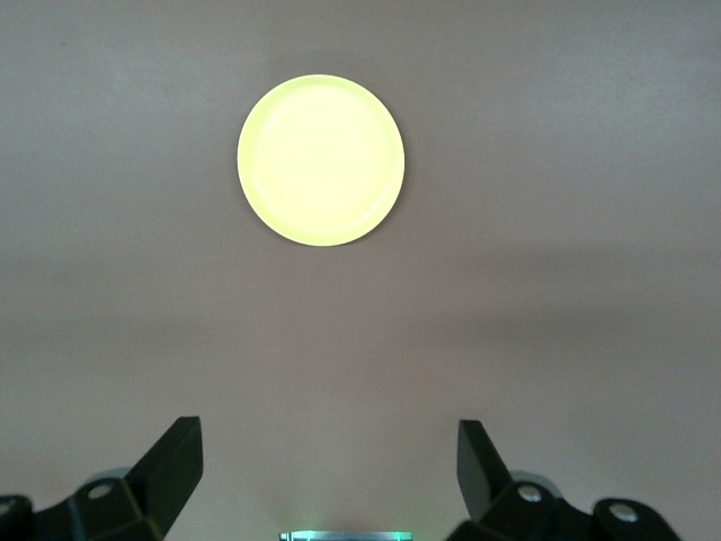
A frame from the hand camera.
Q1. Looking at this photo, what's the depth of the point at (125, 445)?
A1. 58.3 centimetres

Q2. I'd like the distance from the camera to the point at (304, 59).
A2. 47.4 centimetres

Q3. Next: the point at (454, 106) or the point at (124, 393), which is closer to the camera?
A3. The point at (454, 106)

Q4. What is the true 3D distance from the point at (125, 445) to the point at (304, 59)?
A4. 54.4 centimetres

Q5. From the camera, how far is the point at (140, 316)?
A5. 54.3 centimetres

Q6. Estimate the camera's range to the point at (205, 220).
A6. 51.6 centimetres

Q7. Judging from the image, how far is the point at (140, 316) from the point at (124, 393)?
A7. 11.2 centimetres

